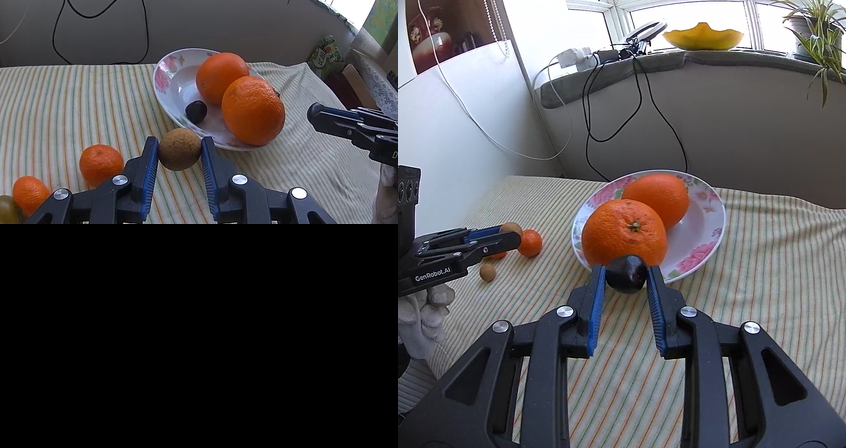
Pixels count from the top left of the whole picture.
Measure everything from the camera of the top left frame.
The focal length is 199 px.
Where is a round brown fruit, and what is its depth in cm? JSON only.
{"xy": [180, 149], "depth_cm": 10.8}
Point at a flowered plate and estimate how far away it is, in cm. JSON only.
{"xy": [166, 74], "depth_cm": 25.4}
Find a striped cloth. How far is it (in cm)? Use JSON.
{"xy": [55, 109], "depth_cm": 19.6}
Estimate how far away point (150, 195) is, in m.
0.080
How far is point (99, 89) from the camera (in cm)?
23.8
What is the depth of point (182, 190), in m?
0.173
